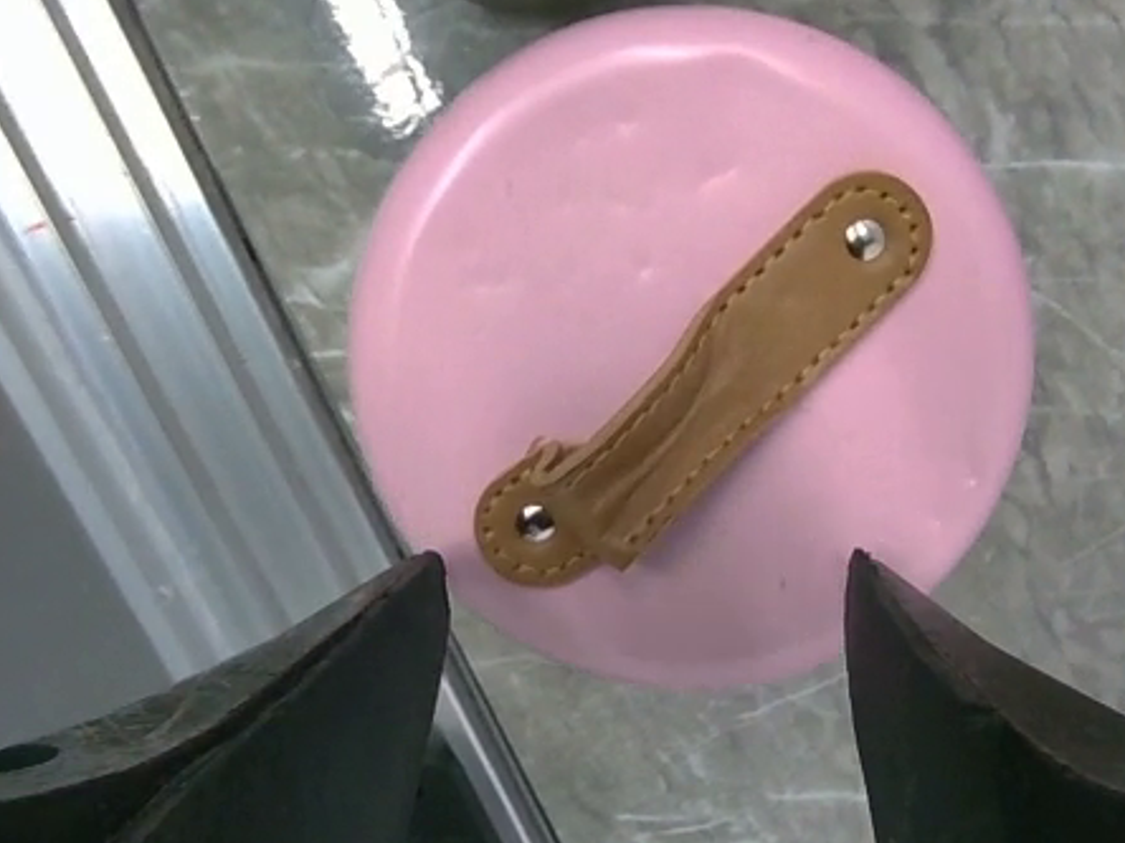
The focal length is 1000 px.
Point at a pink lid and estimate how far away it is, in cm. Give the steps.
Location: (609, 175)
Opposite edges: (412, 541), (966, 149)
Span in the image = sqrt((966 - 412)^2 + (541 - 149)^2) = 679 px
True span: about 10.1 cm
Depth = focal length * true span / span in the image = 1000 * 10.1 / 679 = 14.9 cm
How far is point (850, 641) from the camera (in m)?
0.139
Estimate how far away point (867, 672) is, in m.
0.127
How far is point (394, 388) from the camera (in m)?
0.147
